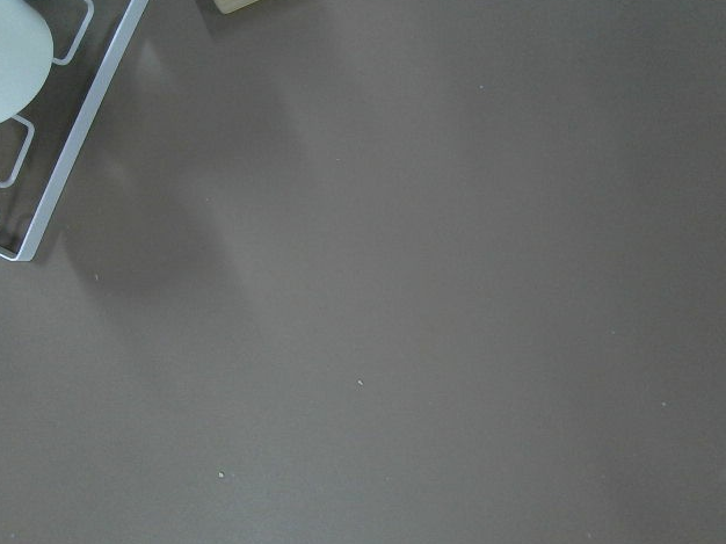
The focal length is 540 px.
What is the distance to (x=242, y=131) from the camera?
34.3 cm

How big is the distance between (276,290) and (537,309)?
0.163m

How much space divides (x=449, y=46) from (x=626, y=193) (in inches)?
5.55

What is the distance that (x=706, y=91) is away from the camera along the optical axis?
32.4cm

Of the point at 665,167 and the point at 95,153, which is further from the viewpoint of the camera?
the point at 95,153

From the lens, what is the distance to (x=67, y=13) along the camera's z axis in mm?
344

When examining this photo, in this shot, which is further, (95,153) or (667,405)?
(95,153)

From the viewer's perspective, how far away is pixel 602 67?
32.8 cm

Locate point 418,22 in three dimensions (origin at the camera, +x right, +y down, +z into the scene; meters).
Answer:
(0.034, -0.155, 0.335)

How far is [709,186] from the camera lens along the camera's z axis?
12.79 inches

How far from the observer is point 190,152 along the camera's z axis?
1.134 ft

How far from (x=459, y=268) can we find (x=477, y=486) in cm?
13.7

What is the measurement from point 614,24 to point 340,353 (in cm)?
26.3

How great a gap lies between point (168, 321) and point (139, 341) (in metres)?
0.023

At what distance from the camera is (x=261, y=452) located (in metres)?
0.345

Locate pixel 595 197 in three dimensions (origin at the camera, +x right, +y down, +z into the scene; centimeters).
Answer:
(14.2, -4.5, 32.9)

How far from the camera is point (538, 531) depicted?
0.334 m

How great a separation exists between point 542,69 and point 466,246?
118 millimetres

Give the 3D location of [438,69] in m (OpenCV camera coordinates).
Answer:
(0.047, -0.126, 0.335)

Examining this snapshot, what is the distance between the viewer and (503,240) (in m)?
0.333
